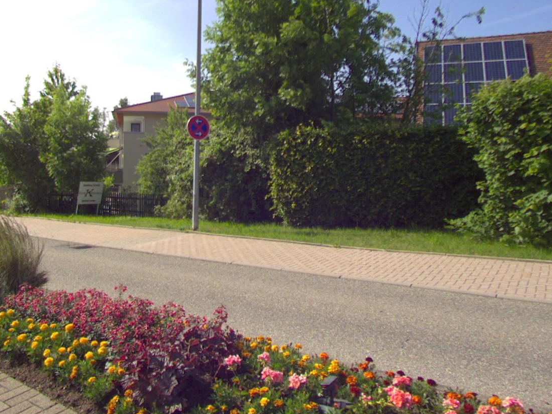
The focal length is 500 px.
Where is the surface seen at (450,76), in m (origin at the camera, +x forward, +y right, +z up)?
(14.12, 4.56, 3.39)

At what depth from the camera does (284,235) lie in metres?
11.8

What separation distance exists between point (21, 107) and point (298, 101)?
13005 mm

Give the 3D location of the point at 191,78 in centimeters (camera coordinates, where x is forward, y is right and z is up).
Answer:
(1281, -221, 325)

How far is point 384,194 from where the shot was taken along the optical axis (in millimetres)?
11666

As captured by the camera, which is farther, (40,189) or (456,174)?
(40,189)

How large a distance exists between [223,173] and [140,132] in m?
37.8

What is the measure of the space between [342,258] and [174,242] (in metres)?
4.23

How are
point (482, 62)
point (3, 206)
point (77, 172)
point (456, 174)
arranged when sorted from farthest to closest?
point (482, 62), point (3, 206), point (77, 172), point (456, 174)

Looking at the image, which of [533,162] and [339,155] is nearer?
[533,162]

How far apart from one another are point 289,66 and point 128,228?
626 cm

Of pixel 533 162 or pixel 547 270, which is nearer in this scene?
pixel 547 270

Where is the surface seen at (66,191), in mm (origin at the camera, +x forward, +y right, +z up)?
(18233, -7964, 538)

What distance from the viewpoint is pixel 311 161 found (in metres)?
12.0

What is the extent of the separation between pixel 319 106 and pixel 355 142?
2452mm

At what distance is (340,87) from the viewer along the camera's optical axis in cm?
1488

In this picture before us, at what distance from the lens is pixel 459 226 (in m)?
12.1

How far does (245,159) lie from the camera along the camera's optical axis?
14.2 meters

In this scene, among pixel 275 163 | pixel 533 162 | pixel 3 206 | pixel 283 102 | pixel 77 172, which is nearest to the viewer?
pixel 533 162

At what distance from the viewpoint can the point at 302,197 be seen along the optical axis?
1220 centimetres

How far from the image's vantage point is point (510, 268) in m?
8.41

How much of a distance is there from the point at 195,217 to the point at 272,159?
3.78m

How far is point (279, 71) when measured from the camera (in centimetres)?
1333
